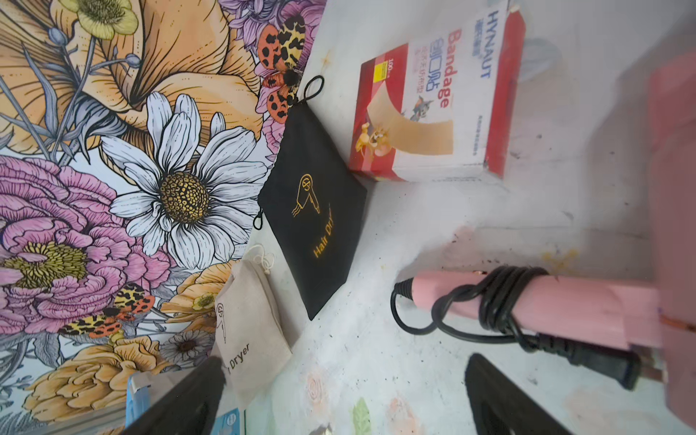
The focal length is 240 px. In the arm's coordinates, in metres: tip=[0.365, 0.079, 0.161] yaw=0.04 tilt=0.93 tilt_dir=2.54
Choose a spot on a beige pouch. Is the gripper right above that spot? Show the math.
Beige pouch: at (252, 346)
Spot straight below the gripper: (462, 308)
Error right in the image: about -0.304 m
Error up in the image: about -0.112 m
Image right, in the arm's axes = (cos(yaw), sin(yaw)) = (cos(0.04), sin(0.04)) = (0.999, 0.040)
Image up, in the arm's axes = (-sin(yaw), cos(yaw)) = (-0.040, 0.999)
Move = error right * image right + error up * image up = -0.304 * (0.999, 0.040) + (-0.112) * (-0.040, 0.999) = (-0.299, -0.124) m
New position = tip + move = (0.365, 0.079) + (-0.299, -0.124) = (0.066, -0.045) m
Distance to move = sqrt((-0.299)^2 + (-0.124)^2) = 0.324 m
Lined up (within 0.02 m)? 0.324 >= 0.02, so no
